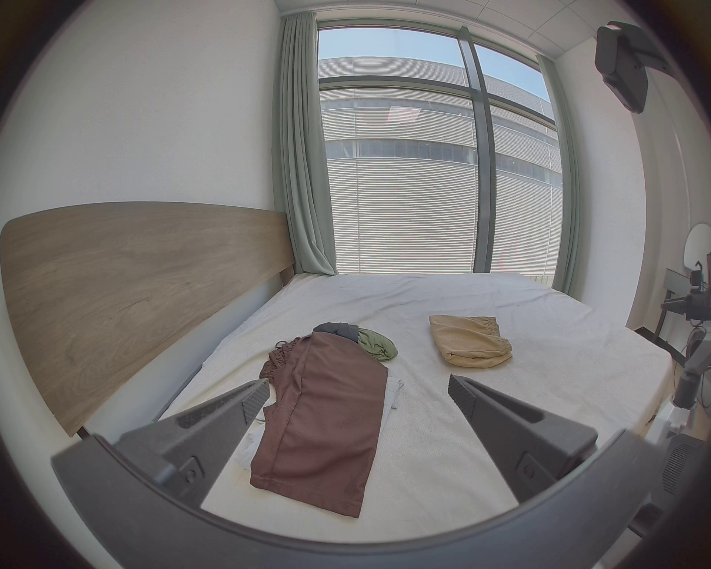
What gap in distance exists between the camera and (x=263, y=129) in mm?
975

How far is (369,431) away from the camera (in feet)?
0.99

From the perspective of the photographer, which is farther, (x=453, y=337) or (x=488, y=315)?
(x=488, y=315)

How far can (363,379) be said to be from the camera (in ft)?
1.36

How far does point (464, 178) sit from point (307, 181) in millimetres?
1309

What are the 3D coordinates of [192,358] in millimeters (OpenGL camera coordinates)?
(-516, -232, -473)

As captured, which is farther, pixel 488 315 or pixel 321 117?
pixel 321 117

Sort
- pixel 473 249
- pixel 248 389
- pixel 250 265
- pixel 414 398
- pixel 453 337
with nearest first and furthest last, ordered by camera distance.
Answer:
pixel 248 389 → pixel 414 398 → pixel 453 337 → pixel 250 265 → pixel 473 249

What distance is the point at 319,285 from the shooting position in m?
1.18

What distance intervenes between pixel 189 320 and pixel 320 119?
58.29 inches

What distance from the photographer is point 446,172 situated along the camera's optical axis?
1.38 metres

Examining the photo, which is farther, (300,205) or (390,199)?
(390,199)

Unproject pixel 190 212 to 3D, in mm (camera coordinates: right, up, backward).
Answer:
(-540, 236, -484)

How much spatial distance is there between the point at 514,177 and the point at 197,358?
241.4 cm

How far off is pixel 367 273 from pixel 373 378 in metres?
1.19

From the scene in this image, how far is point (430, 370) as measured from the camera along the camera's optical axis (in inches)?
18.72

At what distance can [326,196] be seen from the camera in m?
1.29

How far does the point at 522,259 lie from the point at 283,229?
211.6cm

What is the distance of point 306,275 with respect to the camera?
135.1cm

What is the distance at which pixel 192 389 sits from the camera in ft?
1.17

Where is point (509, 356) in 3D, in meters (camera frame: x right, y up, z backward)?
(0.468, -0.217, -0.466)

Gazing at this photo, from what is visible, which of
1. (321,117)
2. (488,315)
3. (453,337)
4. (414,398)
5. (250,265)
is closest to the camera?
(414,398)

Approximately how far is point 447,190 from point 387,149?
60.1 centimetres
